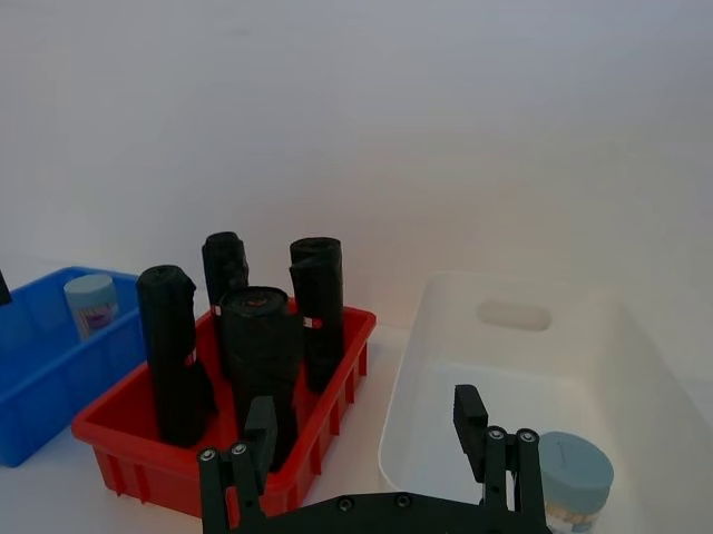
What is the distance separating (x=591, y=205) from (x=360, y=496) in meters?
0.43

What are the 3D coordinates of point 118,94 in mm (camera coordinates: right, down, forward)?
(-318, -234, 584)

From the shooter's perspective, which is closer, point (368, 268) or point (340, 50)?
point (340, 50)

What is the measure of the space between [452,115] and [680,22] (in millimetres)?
203

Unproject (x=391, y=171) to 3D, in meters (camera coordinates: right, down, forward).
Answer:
(0.042, -0.111, 0.508)

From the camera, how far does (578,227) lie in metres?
0.46

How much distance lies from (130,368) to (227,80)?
0.35m

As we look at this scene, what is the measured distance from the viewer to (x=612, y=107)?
413 millimetres

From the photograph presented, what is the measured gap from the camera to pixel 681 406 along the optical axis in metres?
0.30

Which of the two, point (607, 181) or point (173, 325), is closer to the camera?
point (173, 325)

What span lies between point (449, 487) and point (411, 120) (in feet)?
1.19

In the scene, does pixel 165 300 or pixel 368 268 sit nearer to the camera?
pixel 165 300

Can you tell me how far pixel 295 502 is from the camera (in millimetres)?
315

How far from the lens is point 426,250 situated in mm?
534

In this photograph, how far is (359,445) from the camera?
39.9 cm

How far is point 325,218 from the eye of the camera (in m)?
0.56

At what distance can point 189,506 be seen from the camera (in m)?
0.33
